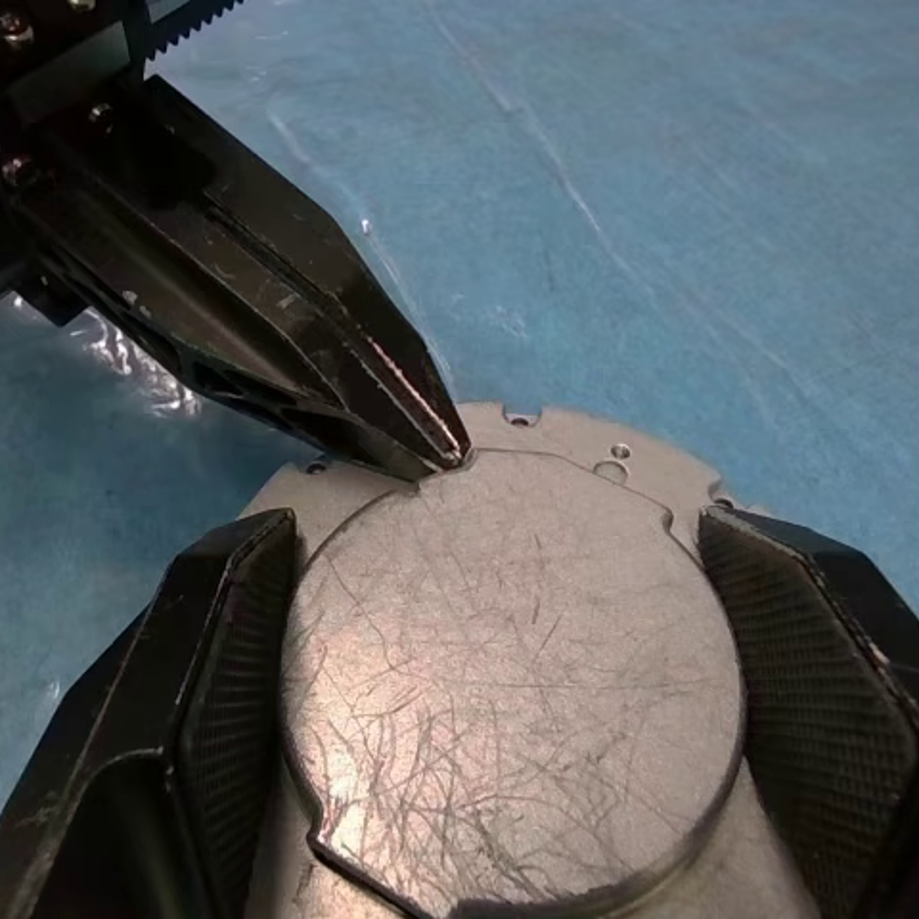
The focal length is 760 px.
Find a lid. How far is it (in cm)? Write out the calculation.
Position in the image: (506, 661)
Edge pixels: (291, 743), (724, 621)
Span in the image = sqrt((724 - 291)^2 + (743 - 621)^2) = 450 px
Actual span: about 5.0 cm
Distance = focal length * actual span / span in the image = 760 * 5.0 / 450 = 8.4 cm
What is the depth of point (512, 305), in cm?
17.7
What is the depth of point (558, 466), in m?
0.103
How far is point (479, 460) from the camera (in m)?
0.104
